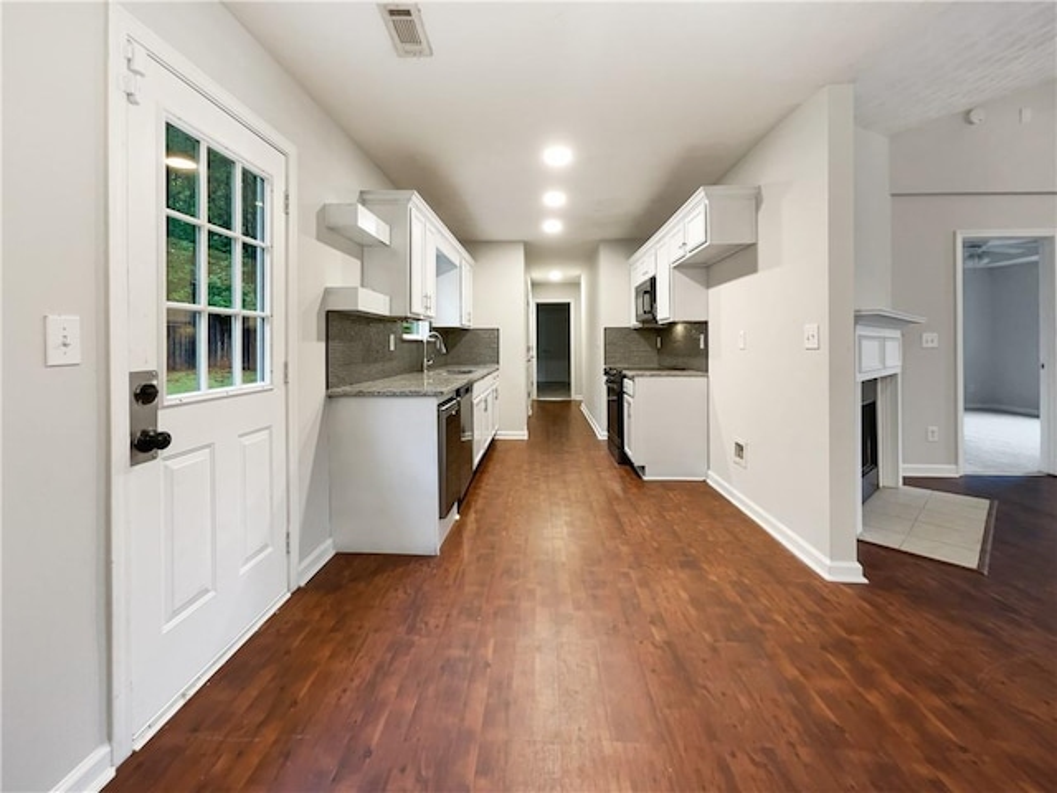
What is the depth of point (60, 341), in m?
1.169
